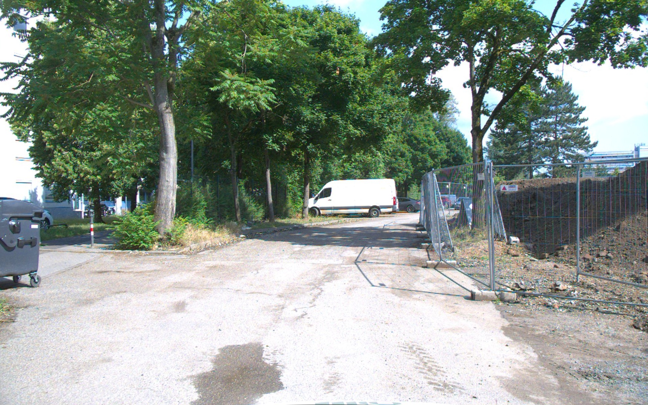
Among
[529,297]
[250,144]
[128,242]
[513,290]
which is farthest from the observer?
[250,144]

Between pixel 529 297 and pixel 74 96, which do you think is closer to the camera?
pixel 529 297

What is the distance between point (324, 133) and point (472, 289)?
64.8ft

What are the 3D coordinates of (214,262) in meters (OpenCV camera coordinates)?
(-2.64, 1.39, 12.60)

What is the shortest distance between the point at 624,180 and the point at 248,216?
54.0ft

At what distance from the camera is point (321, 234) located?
20360 mm

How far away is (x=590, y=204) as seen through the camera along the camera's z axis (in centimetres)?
1373

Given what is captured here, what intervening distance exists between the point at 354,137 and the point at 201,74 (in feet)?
39.6

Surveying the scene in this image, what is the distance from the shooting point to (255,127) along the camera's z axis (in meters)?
25.4

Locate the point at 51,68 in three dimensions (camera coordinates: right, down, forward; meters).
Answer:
(-8.12, -3.65, 15.91)

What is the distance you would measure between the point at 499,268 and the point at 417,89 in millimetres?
10140

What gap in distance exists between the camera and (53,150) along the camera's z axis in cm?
2854

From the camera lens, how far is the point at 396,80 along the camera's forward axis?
1677 cm

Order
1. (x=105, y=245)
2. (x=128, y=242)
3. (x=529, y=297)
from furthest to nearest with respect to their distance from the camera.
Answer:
1. (x=105, y=245)
2. (x=128, y=242)
3. (x=529, y=297)

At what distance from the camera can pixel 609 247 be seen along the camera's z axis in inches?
467

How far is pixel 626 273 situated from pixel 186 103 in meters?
13.6

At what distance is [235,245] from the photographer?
638 inches

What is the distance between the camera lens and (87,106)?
16159mm

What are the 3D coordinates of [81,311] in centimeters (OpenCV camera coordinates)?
(-338, 146, 744)

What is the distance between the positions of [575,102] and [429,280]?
231 feet

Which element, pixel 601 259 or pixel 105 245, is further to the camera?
pixel 105 245

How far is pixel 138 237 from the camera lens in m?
14.9

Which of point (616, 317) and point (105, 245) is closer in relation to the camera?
point (616, 317)
